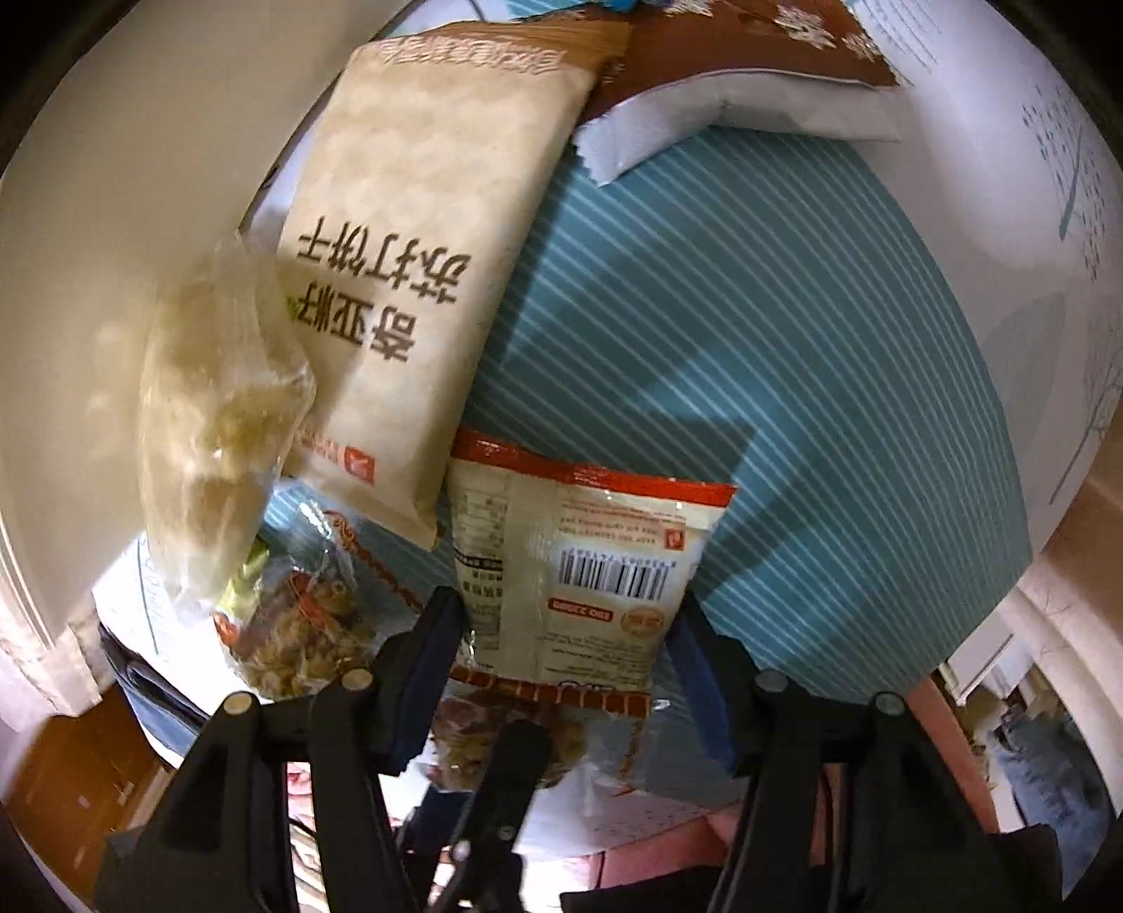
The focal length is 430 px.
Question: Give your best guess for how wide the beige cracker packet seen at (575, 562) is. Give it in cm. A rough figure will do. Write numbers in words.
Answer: Six centimetres

